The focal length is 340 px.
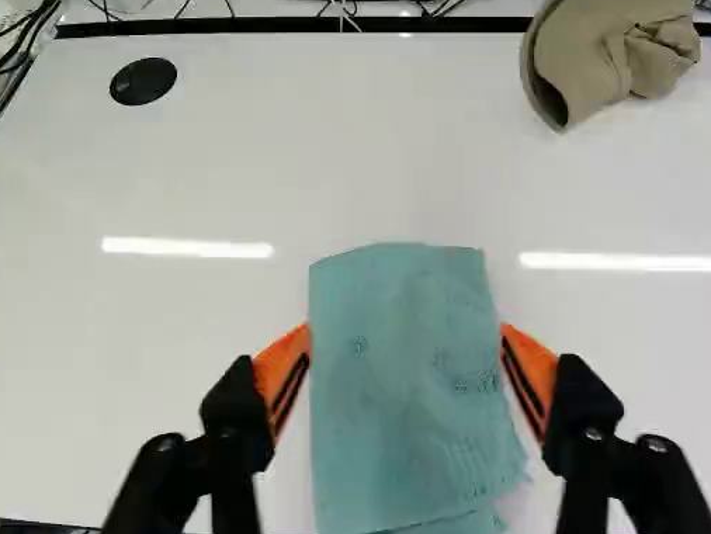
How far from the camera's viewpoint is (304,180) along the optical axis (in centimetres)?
39.6

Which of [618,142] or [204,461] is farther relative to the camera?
[618,142]

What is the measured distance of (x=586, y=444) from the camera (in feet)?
0.32

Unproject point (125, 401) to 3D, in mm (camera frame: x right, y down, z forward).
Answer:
(-205, 121, 328)

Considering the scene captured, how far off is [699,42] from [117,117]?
74.5 cm

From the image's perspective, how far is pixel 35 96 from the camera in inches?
19.89

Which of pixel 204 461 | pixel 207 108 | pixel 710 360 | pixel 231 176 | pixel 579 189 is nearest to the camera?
pixel 204 461

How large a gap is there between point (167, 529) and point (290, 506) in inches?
7.57

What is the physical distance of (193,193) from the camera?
410 mm

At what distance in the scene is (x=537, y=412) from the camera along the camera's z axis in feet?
0.42

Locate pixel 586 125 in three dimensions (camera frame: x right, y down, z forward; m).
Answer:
(0.278, -0.171, 0.372)

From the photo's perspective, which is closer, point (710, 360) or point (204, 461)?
point (204, 461)

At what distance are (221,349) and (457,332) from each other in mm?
220

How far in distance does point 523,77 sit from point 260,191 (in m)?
0.36

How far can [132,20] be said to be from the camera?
0.54m

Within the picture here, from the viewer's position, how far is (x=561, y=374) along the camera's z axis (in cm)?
11.8

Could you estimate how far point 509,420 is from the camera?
26.1cm

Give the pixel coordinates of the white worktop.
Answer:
(151, 343)
